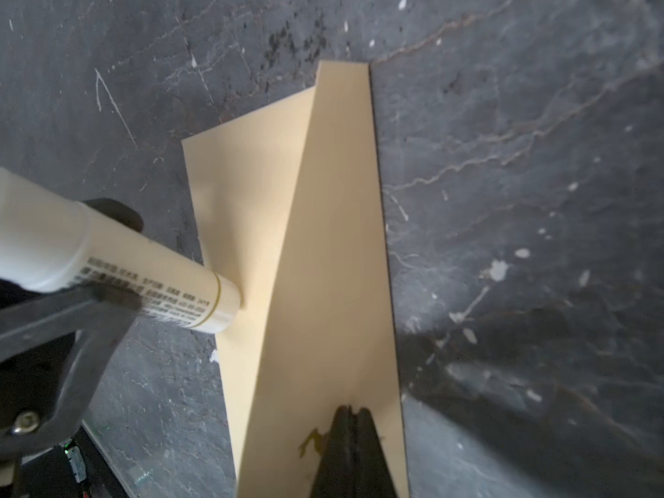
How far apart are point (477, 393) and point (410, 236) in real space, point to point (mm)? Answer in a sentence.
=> The real-world distance between point (477, 393) and point (410, 236) is approximately 49mm.
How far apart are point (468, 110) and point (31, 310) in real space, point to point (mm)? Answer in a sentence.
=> The real-world distance between point (468, 110) and point (31, 310) is approximately 127mm.
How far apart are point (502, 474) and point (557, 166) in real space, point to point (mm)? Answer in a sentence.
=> The real-world distance between point (502, 474) and point (557, 166) is approximately 84mm.
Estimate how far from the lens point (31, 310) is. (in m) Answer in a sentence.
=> In this image, the depth of point (31, 310) is roughly 0.090m.
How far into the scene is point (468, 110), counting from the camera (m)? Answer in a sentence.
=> From where the picture was taken, point (468, 110) is about 0.081m away.
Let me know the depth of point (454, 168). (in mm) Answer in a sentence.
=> The camera sees point (454, 168) at a depth of 85mm.
